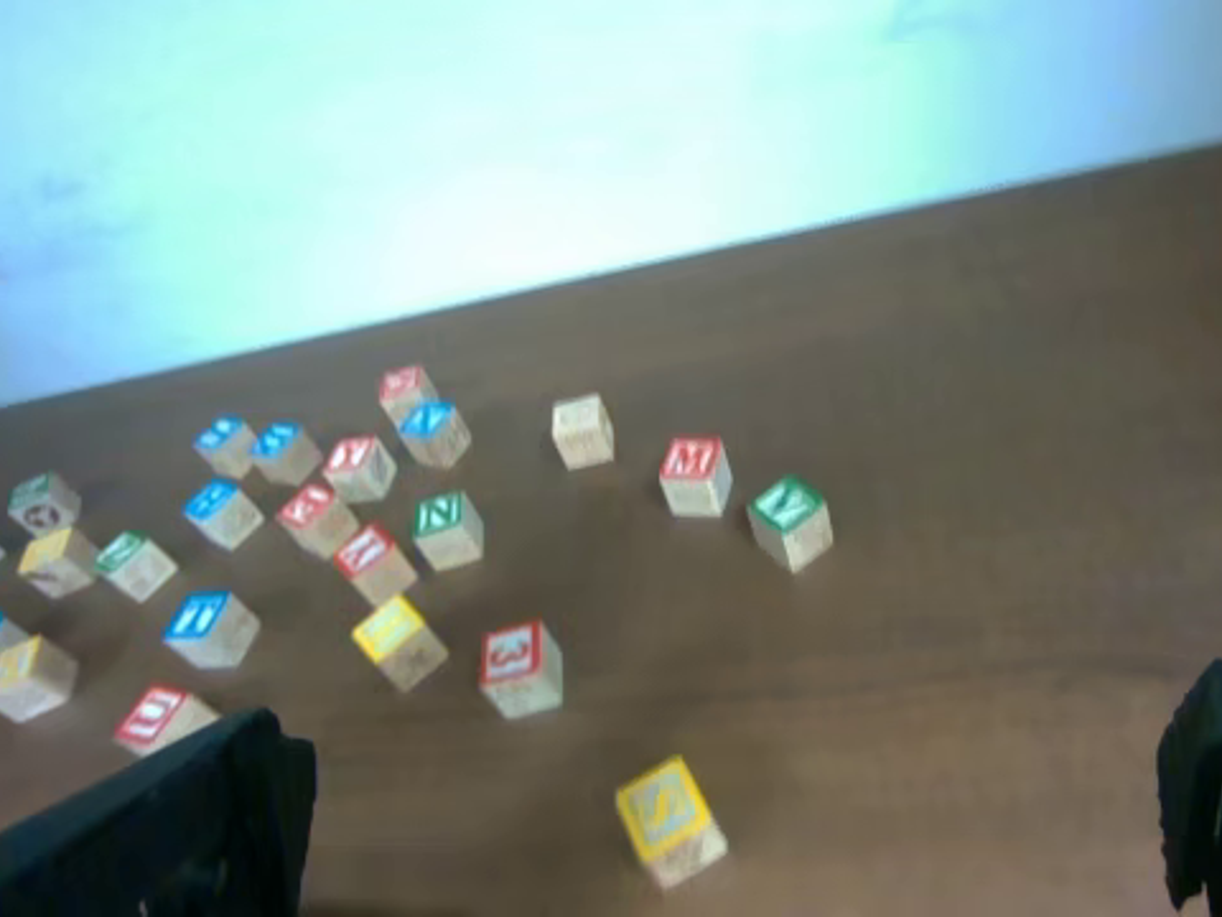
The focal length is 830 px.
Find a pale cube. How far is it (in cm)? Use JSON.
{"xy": [210, 632], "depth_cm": 45.9}
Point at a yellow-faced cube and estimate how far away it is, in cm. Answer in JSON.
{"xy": [29, 676], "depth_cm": 46.9}
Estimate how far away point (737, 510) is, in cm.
46.5
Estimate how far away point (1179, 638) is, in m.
0.35
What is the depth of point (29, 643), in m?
0.49
